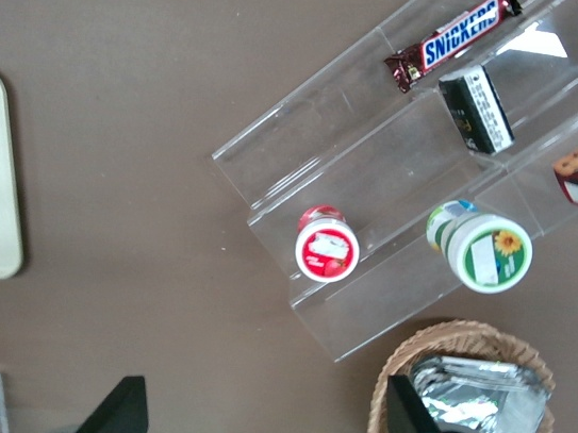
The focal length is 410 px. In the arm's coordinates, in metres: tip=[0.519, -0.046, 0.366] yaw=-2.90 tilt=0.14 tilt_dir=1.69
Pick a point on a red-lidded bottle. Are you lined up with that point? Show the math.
Red-lidded bottle: at (327, 245)
Spot straight below the gripper: (290, 217)
Error right in the picture: about 0.033 m
Error up in the picture: about -0.007 m
Picture right, in the arm's axes = (cos(yaw), sin(yaw)) = (cos(-2.90), sin(-2.90)) = (-0.971, -0.239)
Picture up, in the arm's axes = (-sin(yaw), cos(yaw)) = (0.239, -0.971)
Move = error right * picture right + error up * picture up = 0.033 * (-0.971, -0.239) + (-0.007) * (0.239, -0.971) = (-0.034, -0.001) m
New position = tip + move = (0.519, -0.046) + (-0.034, -0.001) = (0.485, -0.047) m
Length of the move = sqrt((-0.034)^2 + (-0.001)^2) = 0.034 m
Lined up (within 0.02 m)? 0.034 >= 0.02, so no
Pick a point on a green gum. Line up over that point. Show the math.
Green gum: at (491, 251)
Spot straight below the gripper: (290, 217)
Error right in the picture: about 0.146 m
Error up in the picture: about 0.004 m
Picture right, in the arm's axes = (cos(yaw), sin(yaw)) = (cos(-2.90), sin(-2.90)) = (-0.971, -0.239)
Picture up, in the arm's axes = (-sin(yaw), cos(yaw)) = (0.239, -0.971)
Move = error right * picture right + error up * picture up = 0.146 * (-0.971, -0.239) + 0.004 * (0.239, -0.971) = (-0.141, -0.039) m
New position = tip + move = (0.519, -0.046) + (-0.141, -0.039) = (0.378, -0.085) m
Length of the move = sqrt((-0.141)^2 + (-0.039)^2) = 0.146 m
Already lined up (within 0.02 m)? 0.146 >= 0.02, so no
